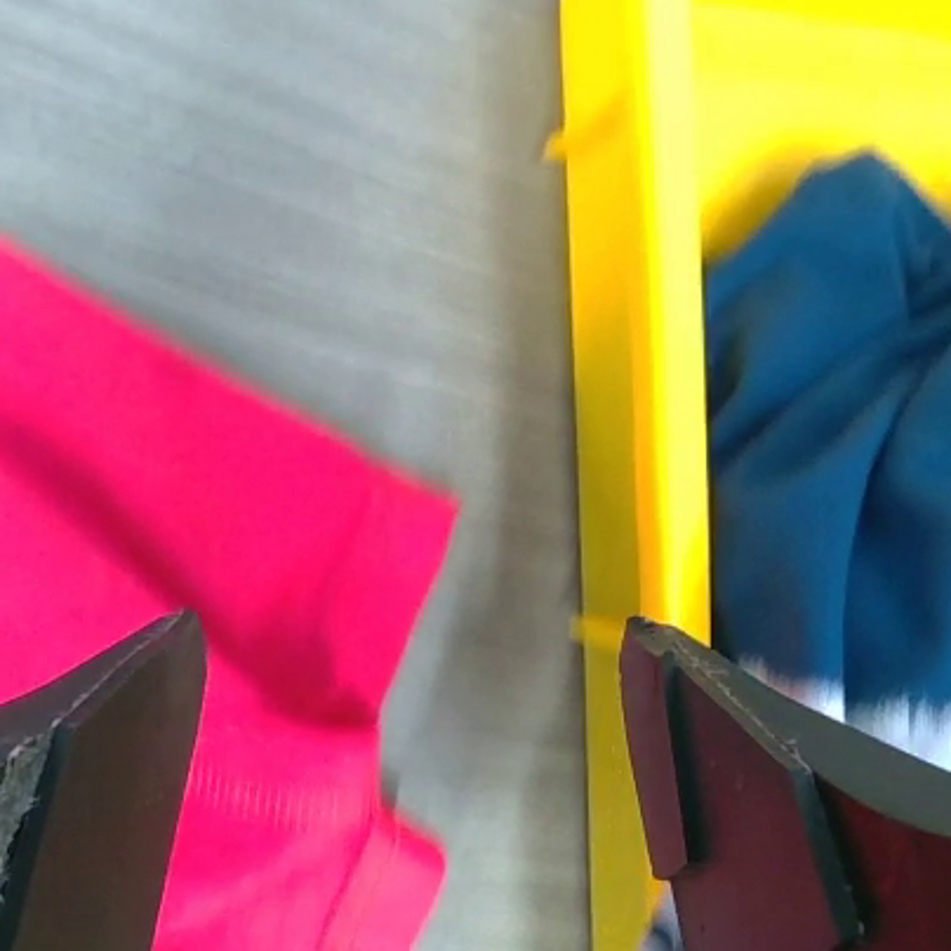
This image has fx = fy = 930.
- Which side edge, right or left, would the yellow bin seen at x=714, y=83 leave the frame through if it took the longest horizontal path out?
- Left.
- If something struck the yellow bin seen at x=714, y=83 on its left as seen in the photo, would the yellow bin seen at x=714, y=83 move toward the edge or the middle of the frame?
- The edge.
